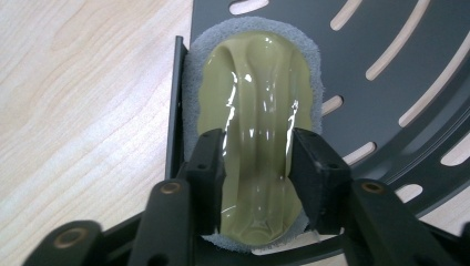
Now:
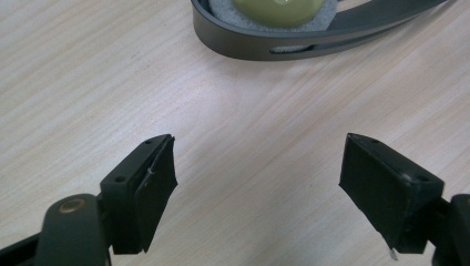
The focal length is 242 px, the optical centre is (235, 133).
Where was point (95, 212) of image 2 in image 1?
on the gripper
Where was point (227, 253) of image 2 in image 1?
out of view
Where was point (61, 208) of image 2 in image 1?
on the gripper
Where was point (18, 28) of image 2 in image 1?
[22, 231]
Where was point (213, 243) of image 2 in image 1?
out of view
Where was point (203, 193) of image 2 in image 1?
out of view
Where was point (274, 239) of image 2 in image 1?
out of view
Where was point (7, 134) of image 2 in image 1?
out of view
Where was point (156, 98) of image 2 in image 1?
out of view
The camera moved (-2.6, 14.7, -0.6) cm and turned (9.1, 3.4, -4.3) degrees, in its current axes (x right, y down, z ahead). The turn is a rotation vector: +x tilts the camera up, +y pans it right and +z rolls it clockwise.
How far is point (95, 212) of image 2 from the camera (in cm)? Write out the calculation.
Match in image 1: it moves with the camera, so can't triangulate
Estimated depth ≈ 6.1 cm
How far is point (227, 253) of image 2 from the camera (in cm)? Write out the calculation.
Match in image 1: out of view, so can't triangulate
Estimated depth ≈ 16.0 cm
